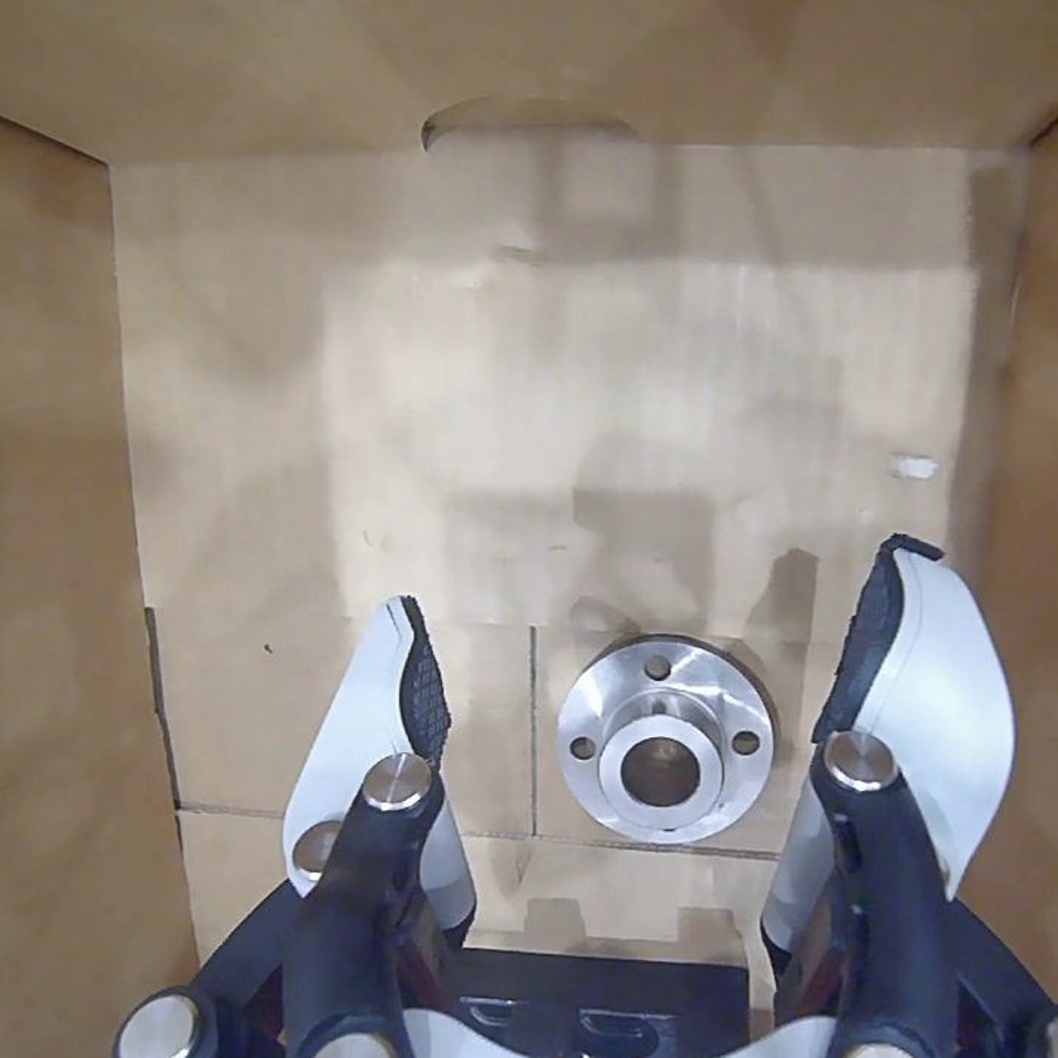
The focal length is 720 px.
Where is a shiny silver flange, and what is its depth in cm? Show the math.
Position in the image: (662, 727)
Edges: (558, 740), (772, 740)
Span in pixels = 772 - 558 = 214 px
Real span: about 5.5 cm
Distance = focal length * real span / span in pixels = 720 * 5.5 / 214 = 18.5 cm
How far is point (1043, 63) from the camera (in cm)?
11.3
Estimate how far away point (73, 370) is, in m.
0.173
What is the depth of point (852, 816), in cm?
8.1
